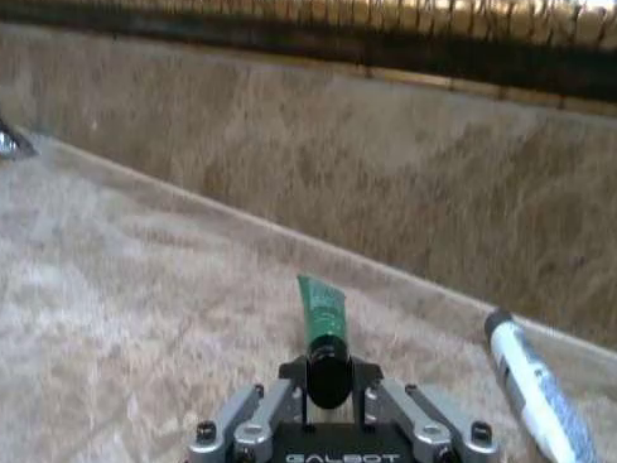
From the viewpoint of this photo, the surface at (109, 345) is 273 millimeters away.
From the viewpoint of this photo, the surface at (194, 22) is 430 millimeters away.
From the viewpoint of this photo, the surface at (155, 38) is 480 millimeters away.
